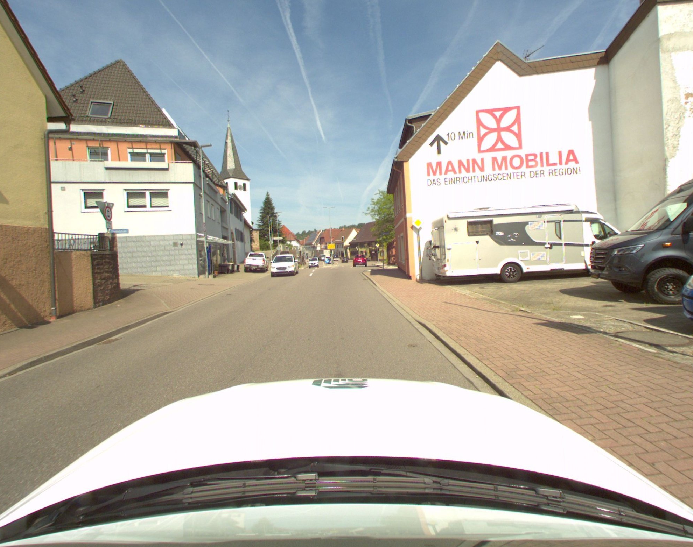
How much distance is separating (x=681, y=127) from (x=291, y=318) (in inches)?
277

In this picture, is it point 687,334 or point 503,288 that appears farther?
point 503,288

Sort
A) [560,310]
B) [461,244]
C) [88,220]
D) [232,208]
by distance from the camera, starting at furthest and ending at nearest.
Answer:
[232,208] → [88,220] → [461,244] → [560,310]

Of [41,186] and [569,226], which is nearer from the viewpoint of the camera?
[41,186]

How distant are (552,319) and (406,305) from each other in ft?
12.7

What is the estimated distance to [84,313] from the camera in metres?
9.59

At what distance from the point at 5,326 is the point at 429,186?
14987 millimetres

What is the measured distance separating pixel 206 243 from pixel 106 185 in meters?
6.28

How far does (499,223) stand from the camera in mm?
13225

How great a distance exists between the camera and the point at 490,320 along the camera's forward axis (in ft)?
21.3

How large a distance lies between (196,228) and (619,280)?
20502 mm

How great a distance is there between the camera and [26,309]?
26.0 ft

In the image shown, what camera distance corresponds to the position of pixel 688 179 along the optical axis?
7.75m

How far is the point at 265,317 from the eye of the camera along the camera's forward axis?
823 centimetres

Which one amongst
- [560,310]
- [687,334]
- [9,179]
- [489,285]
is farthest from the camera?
[489,285]

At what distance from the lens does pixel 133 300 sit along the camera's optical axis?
39.2 feet

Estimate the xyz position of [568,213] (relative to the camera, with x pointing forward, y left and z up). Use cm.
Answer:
(1302, -840, 225)

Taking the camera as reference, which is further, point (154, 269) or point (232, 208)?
point (232, 208)

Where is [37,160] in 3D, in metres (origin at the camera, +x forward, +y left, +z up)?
(8.26, 7.93, 2.85)

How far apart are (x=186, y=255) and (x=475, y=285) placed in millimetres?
16387

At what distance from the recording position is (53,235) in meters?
8.54

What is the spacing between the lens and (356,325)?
7.17m

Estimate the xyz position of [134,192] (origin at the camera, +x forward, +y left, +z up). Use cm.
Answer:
(1926, 1251, 469)
